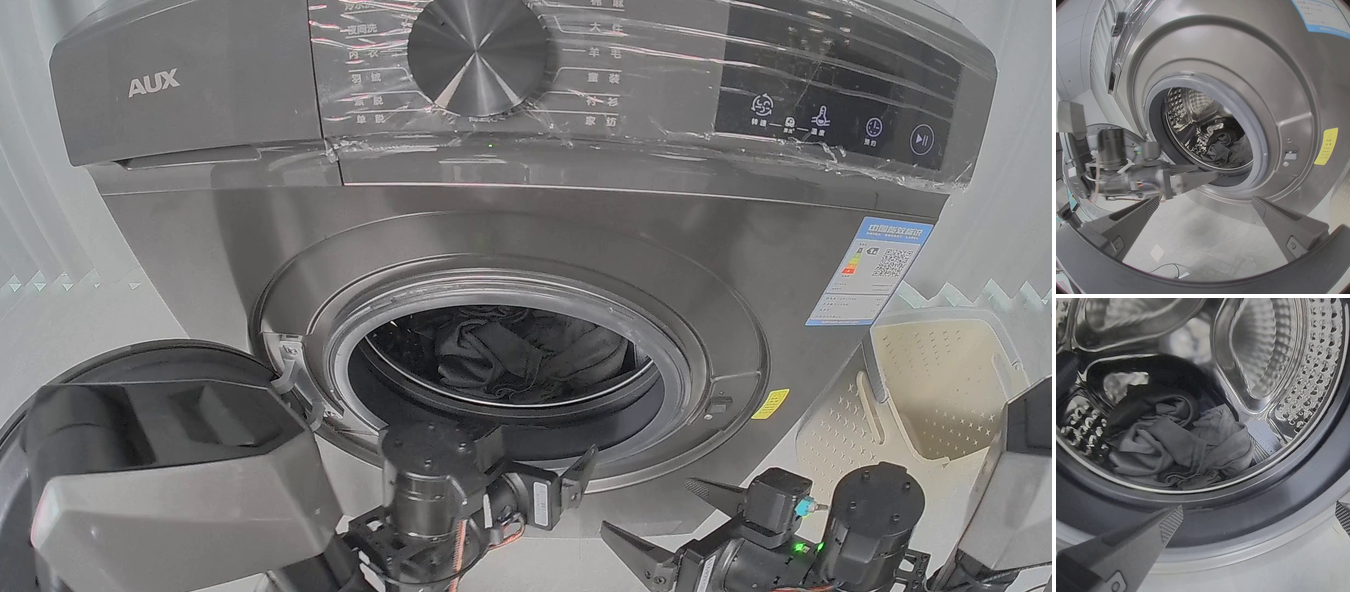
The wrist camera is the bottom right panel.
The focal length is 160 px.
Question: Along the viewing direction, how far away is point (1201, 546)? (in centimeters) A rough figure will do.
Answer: Depth: 16 cm.

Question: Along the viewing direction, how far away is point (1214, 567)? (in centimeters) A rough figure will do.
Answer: Depth: 22 cm.

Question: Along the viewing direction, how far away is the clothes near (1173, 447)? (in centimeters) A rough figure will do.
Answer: Depth: 22 cm.

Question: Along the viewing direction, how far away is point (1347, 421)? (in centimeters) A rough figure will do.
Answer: Depth: 11 cm.

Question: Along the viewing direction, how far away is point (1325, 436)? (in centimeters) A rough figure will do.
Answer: Depth: 14 cm.

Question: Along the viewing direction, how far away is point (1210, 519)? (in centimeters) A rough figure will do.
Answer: Depth: 19 cm.

